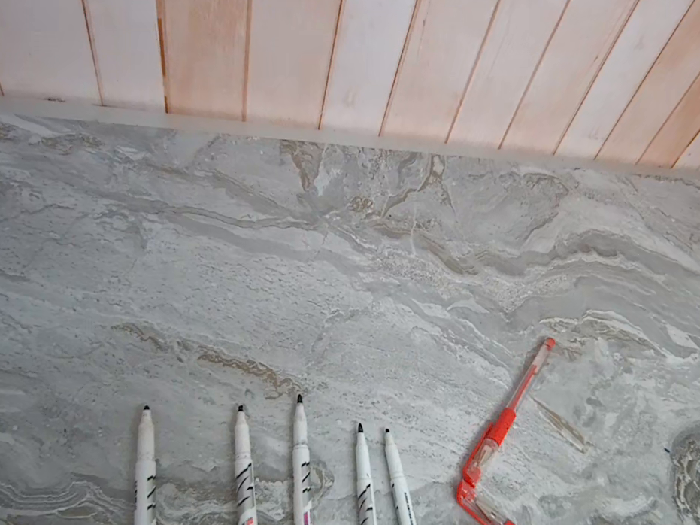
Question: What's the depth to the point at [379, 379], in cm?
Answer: 34.8 cm

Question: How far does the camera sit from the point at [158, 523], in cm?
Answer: 26.5 cm

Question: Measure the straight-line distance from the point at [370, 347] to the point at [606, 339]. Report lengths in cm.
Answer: 22.1 cm

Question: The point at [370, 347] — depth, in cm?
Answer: 36.2 cm

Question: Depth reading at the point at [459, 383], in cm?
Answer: 36.0 cm

